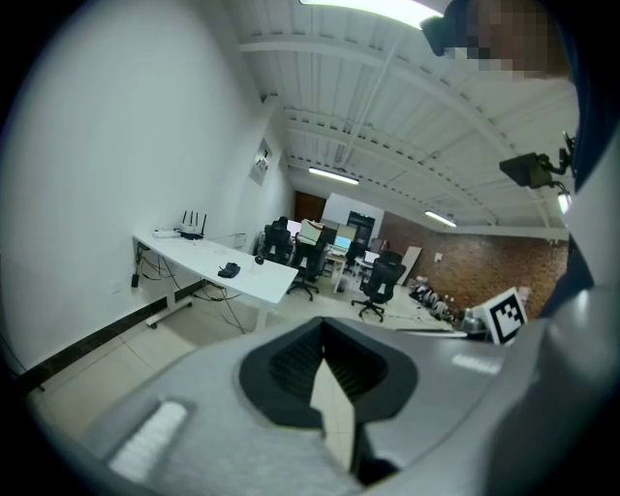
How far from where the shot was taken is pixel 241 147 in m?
1.567

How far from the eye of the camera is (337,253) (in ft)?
9.904

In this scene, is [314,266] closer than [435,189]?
Yes

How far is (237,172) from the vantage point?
1.599 metres

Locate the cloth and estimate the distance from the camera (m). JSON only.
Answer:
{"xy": [229, 270], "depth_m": 0.688}

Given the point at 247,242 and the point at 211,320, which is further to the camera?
the point at 247,242

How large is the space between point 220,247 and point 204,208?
65.5 cm

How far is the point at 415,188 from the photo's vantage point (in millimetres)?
3119

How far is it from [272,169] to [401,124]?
2.140m

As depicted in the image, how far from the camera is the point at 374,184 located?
369.0cm

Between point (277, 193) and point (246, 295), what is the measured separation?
3.413 metres

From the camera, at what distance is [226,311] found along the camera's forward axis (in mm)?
1360

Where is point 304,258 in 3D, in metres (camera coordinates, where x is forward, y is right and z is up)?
(2.247, -0.197, -0.203)

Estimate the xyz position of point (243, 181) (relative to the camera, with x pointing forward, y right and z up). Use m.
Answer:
(1.623, -0.922, 0.796)

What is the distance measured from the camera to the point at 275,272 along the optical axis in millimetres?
963

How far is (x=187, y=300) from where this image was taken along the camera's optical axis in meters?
1.171

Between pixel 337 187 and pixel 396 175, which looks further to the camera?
pixel 337 187

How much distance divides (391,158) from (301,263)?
2.374m
